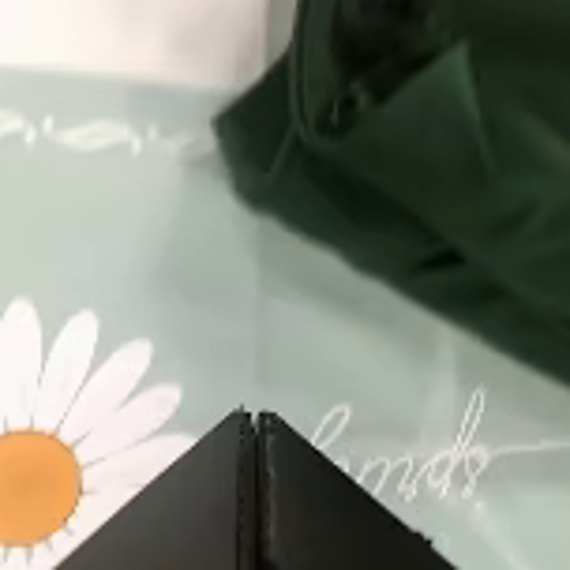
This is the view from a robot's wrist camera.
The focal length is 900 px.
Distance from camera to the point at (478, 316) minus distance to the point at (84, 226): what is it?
Around 0.058 meters deeper.
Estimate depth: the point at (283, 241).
0.333 meters, roughly.
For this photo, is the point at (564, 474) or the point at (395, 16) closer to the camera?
The point at (395, 16) sits closer.
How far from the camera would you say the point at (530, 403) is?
I'd say 0.389 meters.
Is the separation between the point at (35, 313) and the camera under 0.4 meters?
yes
